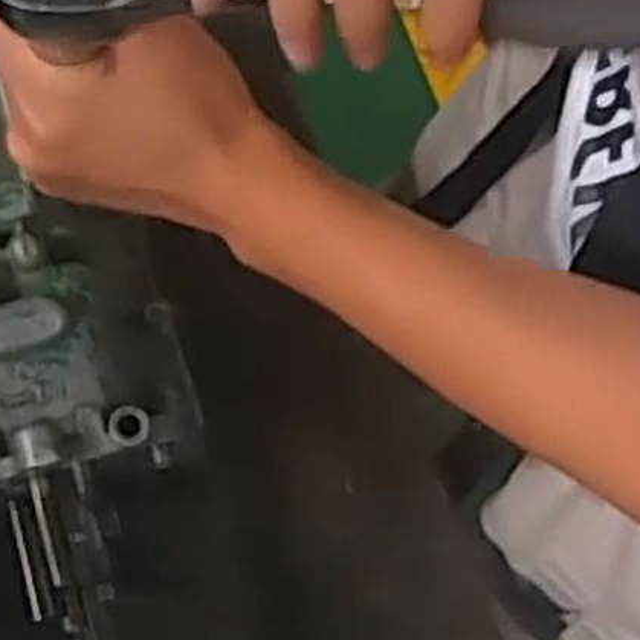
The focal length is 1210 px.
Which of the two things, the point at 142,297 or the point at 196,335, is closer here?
the point at 142,297

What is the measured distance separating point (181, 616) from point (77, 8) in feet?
1.093

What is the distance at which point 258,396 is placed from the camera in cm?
64.1

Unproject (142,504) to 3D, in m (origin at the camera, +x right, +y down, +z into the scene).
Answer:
(-0.089, 0.093, 0.598)

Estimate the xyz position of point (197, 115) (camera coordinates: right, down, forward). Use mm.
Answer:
(-42, -69, 416)

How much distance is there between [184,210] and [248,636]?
25.0cm

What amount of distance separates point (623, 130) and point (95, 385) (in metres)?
0.229

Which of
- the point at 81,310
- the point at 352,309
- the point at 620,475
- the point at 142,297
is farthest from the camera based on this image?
the point at 142,297

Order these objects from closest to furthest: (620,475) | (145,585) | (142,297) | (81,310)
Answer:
(620,475) → (81,310) → (142,297) → (145,585)

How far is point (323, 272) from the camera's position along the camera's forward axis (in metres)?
0.417

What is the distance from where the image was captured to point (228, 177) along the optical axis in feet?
1.391

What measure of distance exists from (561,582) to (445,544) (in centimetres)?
6.5

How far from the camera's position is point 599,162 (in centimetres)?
50.2

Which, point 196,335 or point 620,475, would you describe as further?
point 196,335

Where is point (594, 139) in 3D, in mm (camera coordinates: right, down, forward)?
(109, -71, 509)

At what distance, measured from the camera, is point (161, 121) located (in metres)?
0.413

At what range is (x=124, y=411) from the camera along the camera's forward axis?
1.510 feet

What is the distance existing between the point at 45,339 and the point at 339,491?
0.727 ft

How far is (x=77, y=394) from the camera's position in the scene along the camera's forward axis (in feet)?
1.521

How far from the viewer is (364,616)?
60.7 cm

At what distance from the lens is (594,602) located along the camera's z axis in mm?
617

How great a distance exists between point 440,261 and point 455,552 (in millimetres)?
257
